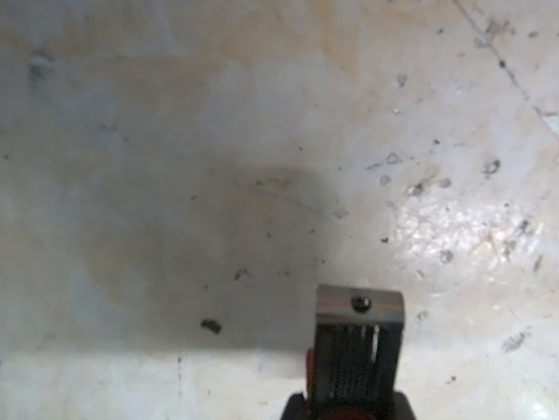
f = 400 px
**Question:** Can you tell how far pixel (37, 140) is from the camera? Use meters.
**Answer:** 0.099 meters.

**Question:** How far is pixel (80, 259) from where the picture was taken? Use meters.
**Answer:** 0.110 meters.

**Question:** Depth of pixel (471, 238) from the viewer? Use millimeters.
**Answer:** 98 millimeters.

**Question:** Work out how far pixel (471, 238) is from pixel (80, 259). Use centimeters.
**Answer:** 9.7 centimeters.

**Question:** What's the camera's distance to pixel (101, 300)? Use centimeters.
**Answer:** 11.4 centimeters.

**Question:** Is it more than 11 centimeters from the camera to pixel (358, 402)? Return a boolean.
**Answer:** False

